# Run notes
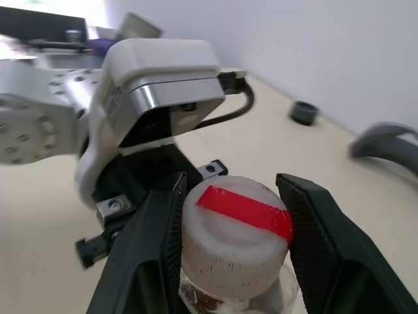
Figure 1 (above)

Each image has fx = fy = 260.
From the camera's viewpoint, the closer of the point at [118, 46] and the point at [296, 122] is the point at [118, 46].
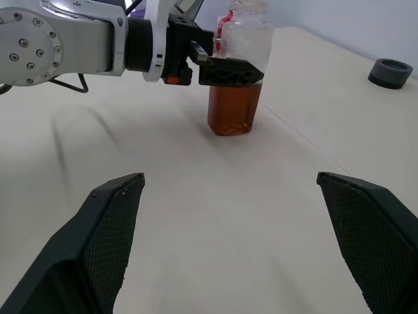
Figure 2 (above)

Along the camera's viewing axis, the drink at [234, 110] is 11.9 in out.
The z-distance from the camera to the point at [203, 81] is 9.8 in.
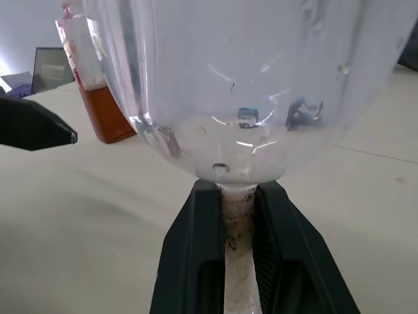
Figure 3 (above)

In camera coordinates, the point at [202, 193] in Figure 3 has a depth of 3.0 in.
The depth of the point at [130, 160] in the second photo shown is 10.9 in.
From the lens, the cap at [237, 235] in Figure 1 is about 3.1 in away.
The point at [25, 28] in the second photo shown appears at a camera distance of 7.2 in.
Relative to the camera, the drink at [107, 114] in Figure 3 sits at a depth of 11.7 in.
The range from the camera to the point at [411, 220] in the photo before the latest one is 2.5 in.
